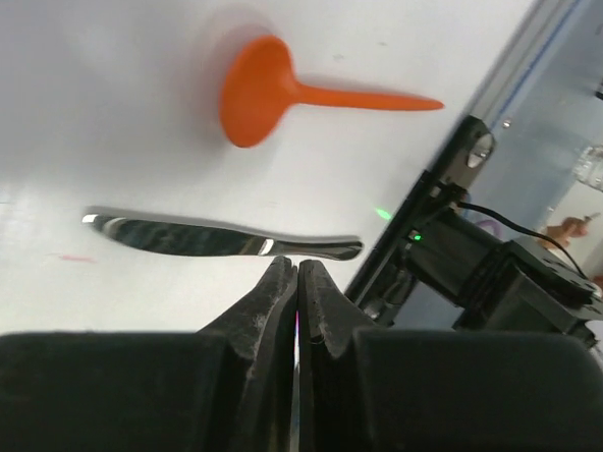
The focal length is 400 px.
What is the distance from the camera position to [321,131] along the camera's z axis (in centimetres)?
19.5

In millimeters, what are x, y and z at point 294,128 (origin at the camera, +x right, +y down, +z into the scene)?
(-3, -45, 183)

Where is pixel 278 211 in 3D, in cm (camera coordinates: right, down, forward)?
(-1.2, -0.8, 20.7)

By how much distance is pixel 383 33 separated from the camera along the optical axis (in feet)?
0.613

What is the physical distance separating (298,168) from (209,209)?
0.167 ft

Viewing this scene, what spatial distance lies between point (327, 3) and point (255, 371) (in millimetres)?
155

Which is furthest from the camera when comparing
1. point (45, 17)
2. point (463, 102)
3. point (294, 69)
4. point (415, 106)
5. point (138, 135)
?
point (463, 102)

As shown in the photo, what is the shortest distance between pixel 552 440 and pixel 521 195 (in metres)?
0.555

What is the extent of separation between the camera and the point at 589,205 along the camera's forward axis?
1798 millimetres

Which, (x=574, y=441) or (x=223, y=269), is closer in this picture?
(x=574, y=441)

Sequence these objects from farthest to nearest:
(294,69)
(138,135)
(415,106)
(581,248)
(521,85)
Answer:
(581,248) > (521,85) > (415,106) > (294,69) > (138,135)

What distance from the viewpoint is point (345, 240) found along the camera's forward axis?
0.272 meters

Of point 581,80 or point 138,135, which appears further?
point 581,80

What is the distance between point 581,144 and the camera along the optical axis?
0.588m

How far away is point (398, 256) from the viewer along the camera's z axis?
320 millimetres

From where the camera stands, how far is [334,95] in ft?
0.599

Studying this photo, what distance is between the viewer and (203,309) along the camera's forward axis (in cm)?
21.1

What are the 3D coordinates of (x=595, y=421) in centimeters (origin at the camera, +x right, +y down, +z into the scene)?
(2.1, 1.4, 2.9)

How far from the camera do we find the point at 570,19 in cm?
31.6

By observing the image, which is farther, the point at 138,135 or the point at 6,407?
the point at 138,135

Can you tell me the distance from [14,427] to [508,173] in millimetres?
474

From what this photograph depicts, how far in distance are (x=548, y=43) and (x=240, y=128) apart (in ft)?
0.974
